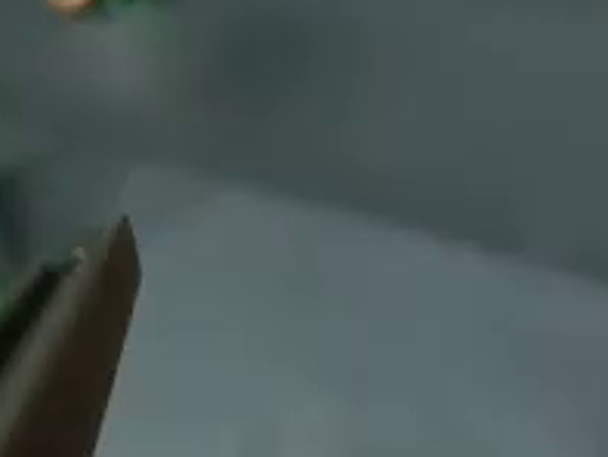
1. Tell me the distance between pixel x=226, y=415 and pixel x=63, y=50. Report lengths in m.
About 0.204 meters apart.
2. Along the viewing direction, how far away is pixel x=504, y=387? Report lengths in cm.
That's 32.2 centimeters.
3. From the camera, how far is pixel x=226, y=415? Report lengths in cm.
Close to 33.3 centimeters.
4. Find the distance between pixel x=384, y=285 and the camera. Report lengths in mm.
It's about 356 millimeters away.
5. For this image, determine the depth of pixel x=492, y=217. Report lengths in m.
Around 0.366 meters.
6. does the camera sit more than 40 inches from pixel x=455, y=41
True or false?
false
